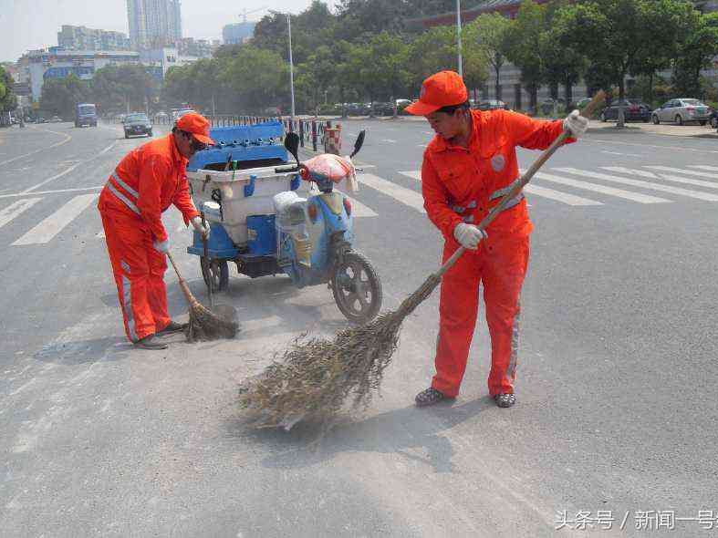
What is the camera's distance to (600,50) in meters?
35.0

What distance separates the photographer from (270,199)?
23.5ft

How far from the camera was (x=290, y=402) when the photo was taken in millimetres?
4052

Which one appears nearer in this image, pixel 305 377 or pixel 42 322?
pixel 305 377

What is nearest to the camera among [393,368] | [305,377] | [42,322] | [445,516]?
[445,516]

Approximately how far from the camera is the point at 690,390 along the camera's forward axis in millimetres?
4531

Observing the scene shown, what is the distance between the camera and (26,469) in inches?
151

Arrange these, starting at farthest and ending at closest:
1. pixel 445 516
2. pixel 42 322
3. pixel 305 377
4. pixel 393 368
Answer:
pixel 42 322
pixel 393 368
pixel 305 377
pixel 445 516

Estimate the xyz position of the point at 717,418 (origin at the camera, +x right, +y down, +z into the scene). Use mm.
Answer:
(1823, 759, 4129)

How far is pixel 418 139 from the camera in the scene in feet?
105

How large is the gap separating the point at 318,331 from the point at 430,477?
253 centimetres

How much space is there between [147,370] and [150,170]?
1338mm

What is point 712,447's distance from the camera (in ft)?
12.4

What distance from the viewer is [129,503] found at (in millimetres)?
3437

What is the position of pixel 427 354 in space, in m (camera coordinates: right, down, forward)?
(0.46, 0.57, 5.41)

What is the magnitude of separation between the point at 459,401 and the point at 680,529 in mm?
1561

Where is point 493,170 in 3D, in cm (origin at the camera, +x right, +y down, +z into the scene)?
(69, -50, 417)

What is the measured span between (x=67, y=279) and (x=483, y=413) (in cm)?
534

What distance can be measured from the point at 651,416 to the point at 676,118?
36643 mm

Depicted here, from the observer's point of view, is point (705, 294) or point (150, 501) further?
point (705, 294)

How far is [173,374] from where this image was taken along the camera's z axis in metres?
5.17

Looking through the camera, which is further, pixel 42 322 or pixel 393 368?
pixel 42 322

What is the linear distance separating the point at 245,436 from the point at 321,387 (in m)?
0.47
